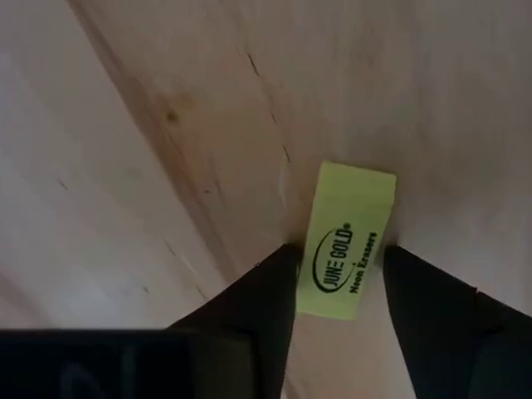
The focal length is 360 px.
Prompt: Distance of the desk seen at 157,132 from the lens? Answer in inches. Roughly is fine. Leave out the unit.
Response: 4

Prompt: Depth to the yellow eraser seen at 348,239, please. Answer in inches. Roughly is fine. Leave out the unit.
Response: 4

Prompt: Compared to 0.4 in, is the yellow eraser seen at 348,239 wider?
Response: yes

